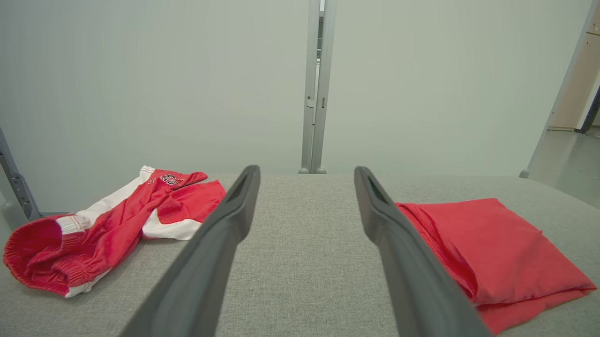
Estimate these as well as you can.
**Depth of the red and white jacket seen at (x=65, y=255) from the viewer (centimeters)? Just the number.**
24.5

